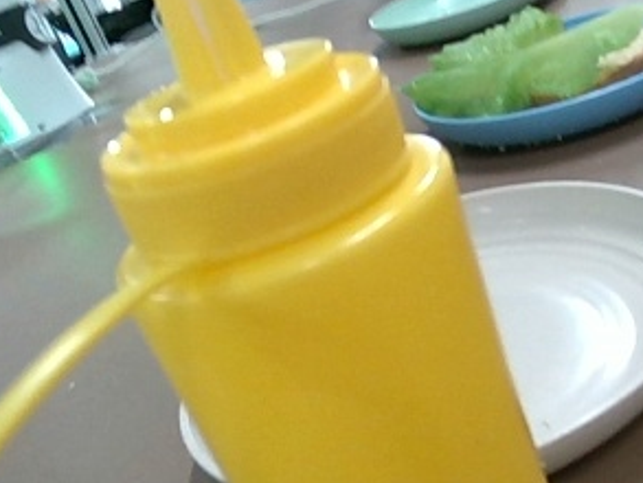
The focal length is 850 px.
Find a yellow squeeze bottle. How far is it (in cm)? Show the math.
Location: (325, 339)
Opposite edges: (178, 390), (485, 298)
Apparent size = sqrt((485 - 178)^2 + (390 - 298)^2) = 320 px
True size ≈ 4.1 cm
Depth = focal length * true size / apparent size = 850 * 4.1 / 320 = 10.9 cm
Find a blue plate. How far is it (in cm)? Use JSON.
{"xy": [589, 113], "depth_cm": 46.3}
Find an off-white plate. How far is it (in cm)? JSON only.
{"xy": [598, 268], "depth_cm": 33.0}
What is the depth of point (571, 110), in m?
0.461
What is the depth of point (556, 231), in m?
0.358
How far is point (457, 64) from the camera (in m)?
0.549
